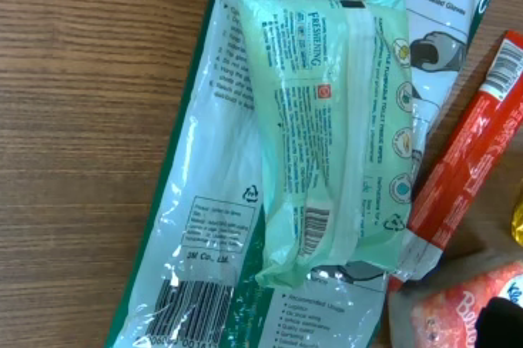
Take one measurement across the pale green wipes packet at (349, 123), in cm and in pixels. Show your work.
Actual span ≈ 6.5 cm
Endpoints: (259, 129), (411, 120)
Apparent span = √((411 − 259)² + (129 − 120)²) = 152 px
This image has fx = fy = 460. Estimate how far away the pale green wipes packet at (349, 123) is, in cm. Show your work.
Distance = focal length × actual span / apparent span = 460 × 6.5 / 152 = 19.7 cm
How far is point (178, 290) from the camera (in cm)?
20.3
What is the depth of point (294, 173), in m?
0.18
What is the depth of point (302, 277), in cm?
20.0
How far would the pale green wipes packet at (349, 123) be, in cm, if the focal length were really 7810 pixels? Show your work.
Distance = focal length × actual span / apparent span = 7810 × 6.5 / 152 = 334.0 cm
